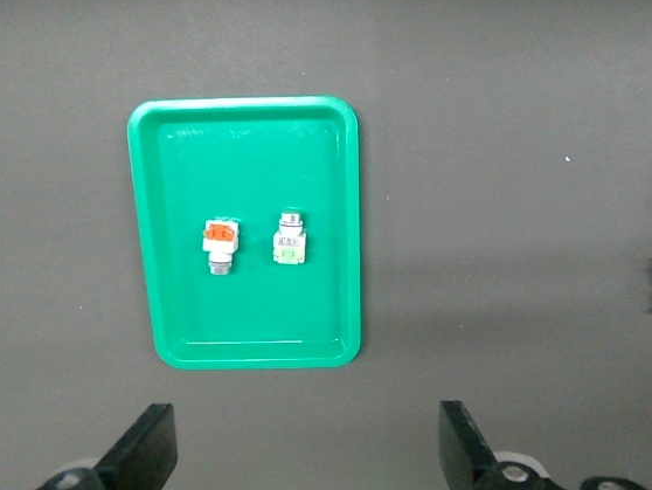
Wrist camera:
> What's the camera's distance to the green tray at <184, 315>?
60 centimetres
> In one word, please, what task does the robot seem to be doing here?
Picking
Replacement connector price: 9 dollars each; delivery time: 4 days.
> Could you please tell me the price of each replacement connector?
Each replacement connector costs 9 dollars.
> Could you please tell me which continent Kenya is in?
Kenya is in Africa.
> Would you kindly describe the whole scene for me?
A green rectangular tray with rounded corners lies on a plain dark grey surface. Inside it are two small white parts with metallic ends, one marked with orange and the other with light green. Two black gripper fingers reach in from the bottom edge of the photo.
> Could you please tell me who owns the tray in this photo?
Sorry, the photo can't show that.
